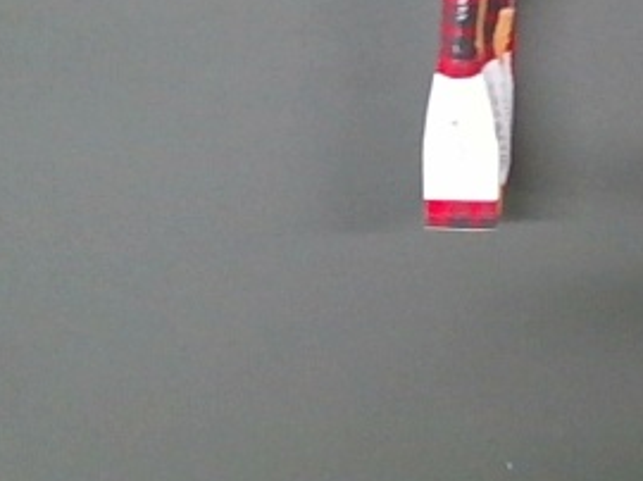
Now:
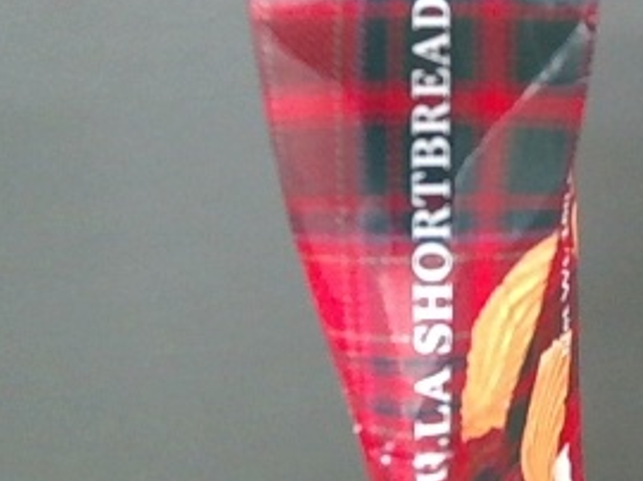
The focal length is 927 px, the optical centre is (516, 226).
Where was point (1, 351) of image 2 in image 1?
[236, 173]
